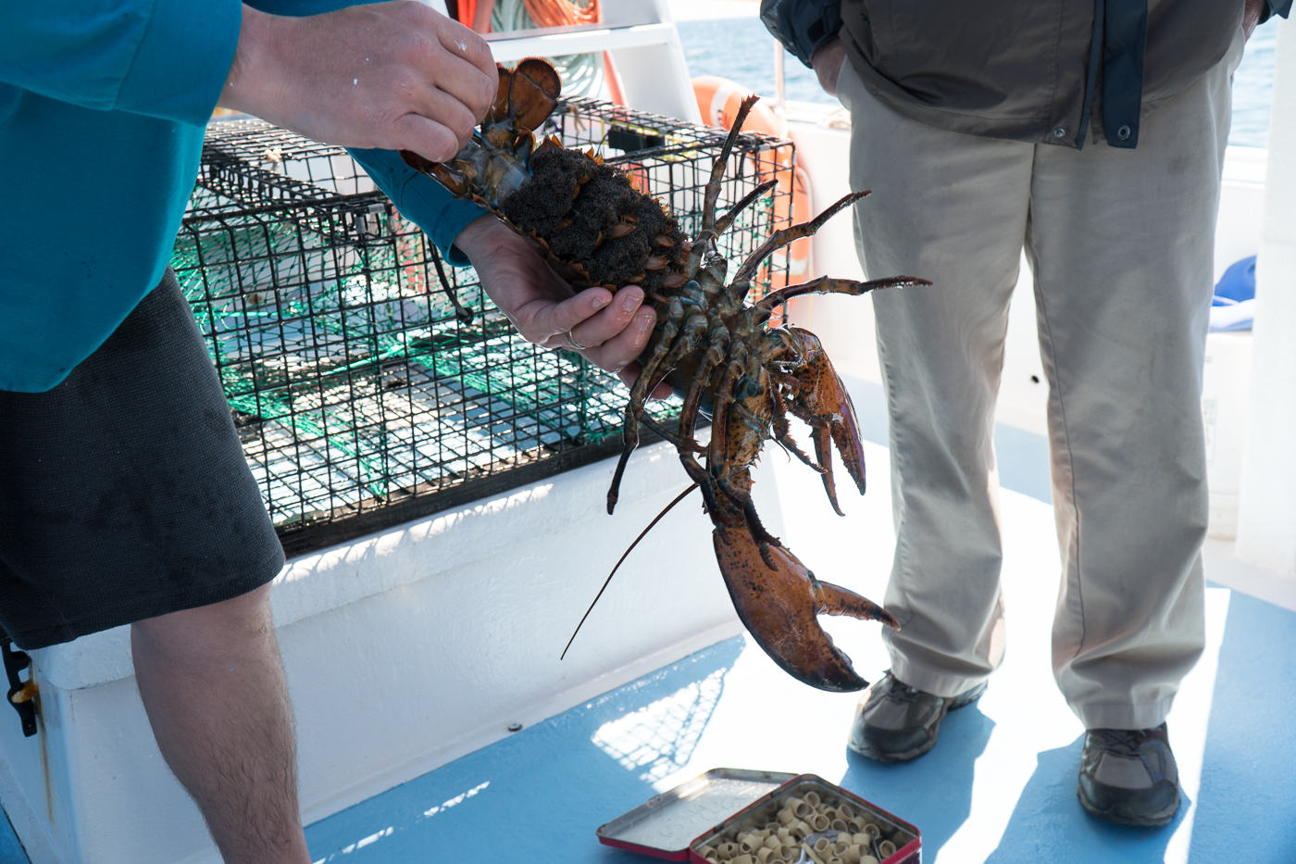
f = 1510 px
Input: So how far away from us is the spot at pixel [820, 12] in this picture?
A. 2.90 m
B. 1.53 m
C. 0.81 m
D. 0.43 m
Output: B
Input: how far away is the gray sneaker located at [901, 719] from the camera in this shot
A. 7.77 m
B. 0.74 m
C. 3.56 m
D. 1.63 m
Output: D
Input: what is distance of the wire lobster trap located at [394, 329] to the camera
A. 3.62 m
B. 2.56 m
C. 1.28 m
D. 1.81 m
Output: D
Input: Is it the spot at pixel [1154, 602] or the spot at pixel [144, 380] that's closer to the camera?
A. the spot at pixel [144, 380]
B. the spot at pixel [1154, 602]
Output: A
